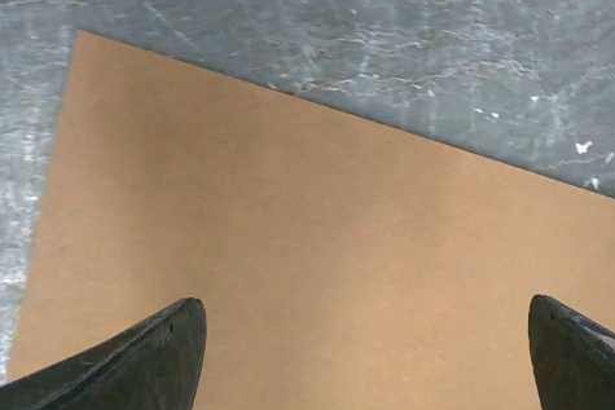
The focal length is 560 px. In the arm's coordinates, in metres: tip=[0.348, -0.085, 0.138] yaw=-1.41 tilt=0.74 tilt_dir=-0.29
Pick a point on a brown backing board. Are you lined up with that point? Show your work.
Brown backing board: pixel (364, 246)
Spot straight below the gripper: (266, 220)
Gap right in the picture ≈ 0.050 m
Gap up in the picture ≈ -0.018 m
Picture right, in the arm's axes = (cos(yaw), sin(yaw)) = (cos(-1.41), sin(-1.41)) = (0.160, -0.987)
Picture up, in the arm's axes = (-sin(yaw), cos(yaw)) = (0.987, 0.160)
Move = gap right × picture right + gap up × picture up = 0.050 × (0.160, -0.987) + (-0.018) × (0.987, 0.160) = (-0.010, -0.052) m
New position = tip + move = (0.348, -0.085) + (-0.010, -0.052) = (0.338, -0.137) m
Length of the move = √((-0.010)² + (-0.052)²) = 0.053 m
Lined up (within 0.02 m)? 0.053 ≥ 0.02, so no
